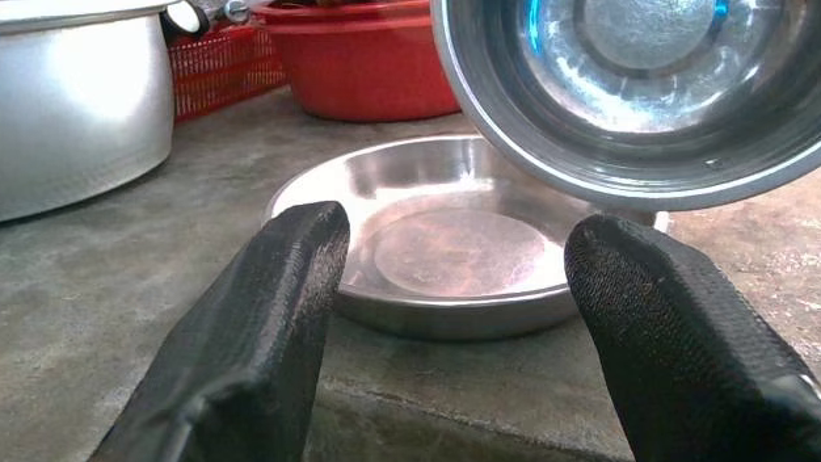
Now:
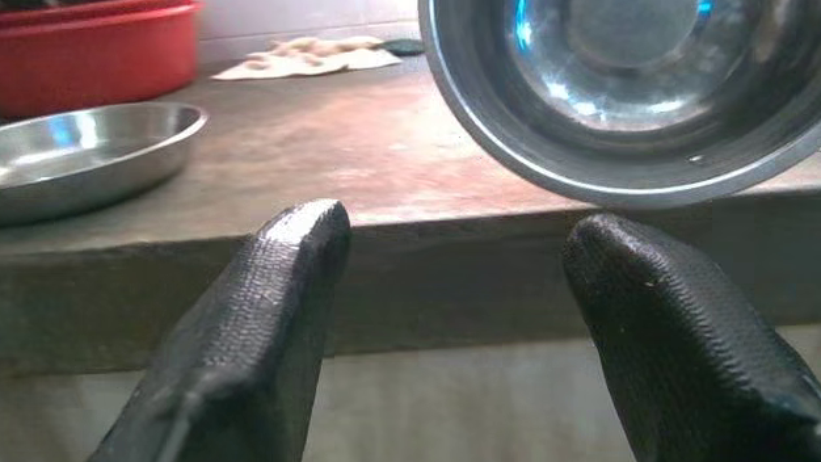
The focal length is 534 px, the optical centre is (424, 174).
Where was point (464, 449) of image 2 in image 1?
out of view
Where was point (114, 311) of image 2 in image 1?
out of view
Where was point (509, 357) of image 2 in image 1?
out of view
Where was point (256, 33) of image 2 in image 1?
hidden
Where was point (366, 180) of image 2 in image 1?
out of view
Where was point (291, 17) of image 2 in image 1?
hidden
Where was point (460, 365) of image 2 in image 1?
out of view
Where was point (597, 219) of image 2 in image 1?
on the gripper
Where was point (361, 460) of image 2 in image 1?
out of view
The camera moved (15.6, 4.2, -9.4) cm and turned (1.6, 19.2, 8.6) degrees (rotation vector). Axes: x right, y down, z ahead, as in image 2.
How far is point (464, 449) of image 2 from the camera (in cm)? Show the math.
In image 1: out of view, so can't triangulate
Estimated depth ≈ 33.8 cm
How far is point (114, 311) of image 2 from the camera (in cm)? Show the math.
In image 1: out of view, so can't triangulate
Estimated depth ≈ 26.7 cm
